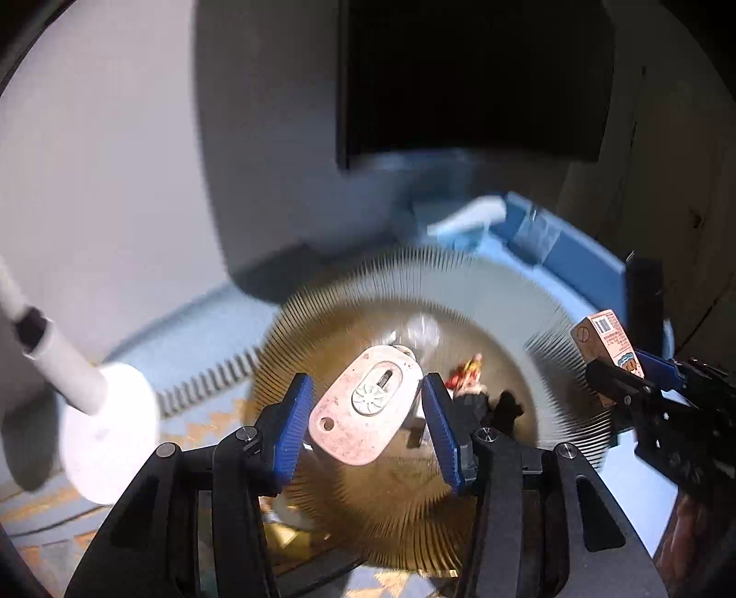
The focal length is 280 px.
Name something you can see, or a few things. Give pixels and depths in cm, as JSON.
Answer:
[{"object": "dark screen", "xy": [474, 78], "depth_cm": 18.5}, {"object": "pale pinkish oval container", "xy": [366, 405], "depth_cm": 11.4}, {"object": "amber ribbed round tray", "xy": [552, 322], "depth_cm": 22.8}, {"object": "carton", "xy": [605, 343], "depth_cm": 14.4}]

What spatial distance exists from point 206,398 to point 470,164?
519mm

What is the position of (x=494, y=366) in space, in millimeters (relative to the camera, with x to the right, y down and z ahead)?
(131, 60, 262)

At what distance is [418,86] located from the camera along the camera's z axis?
16.9cm

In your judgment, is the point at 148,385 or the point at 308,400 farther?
the point at 148,385

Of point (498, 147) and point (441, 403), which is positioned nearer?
point (441, 403)

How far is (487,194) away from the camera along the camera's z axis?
0.523m

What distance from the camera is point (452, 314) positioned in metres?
0.301

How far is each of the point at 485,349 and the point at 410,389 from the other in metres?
0.190

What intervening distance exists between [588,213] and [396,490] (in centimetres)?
137.4

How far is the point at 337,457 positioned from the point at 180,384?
219mm

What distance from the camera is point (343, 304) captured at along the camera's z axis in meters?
0.256

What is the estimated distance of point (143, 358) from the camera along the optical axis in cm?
24.5

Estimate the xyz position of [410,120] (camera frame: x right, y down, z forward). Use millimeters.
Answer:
(36, -148, 188)

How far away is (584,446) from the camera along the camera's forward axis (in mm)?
145

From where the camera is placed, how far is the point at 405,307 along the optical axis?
0.947 feet

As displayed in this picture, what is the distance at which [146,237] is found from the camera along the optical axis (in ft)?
0.680

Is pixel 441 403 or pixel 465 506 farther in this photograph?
pixel 465 506
